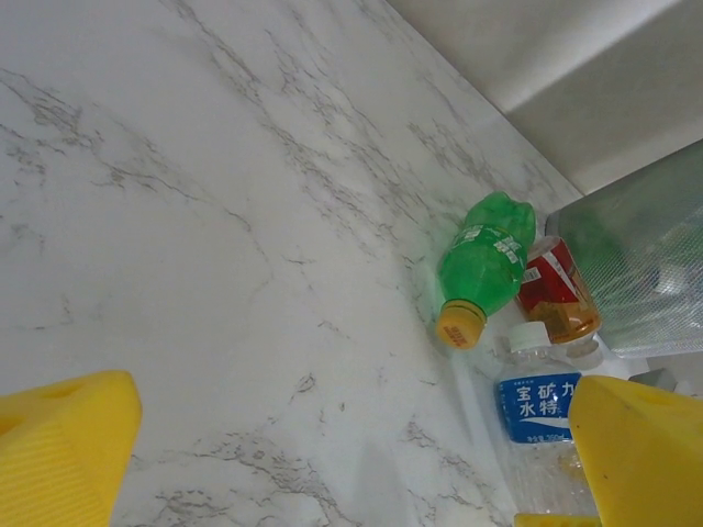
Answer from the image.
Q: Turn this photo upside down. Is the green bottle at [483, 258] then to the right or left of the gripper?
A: left
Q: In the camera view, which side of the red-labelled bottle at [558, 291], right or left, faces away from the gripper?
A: right
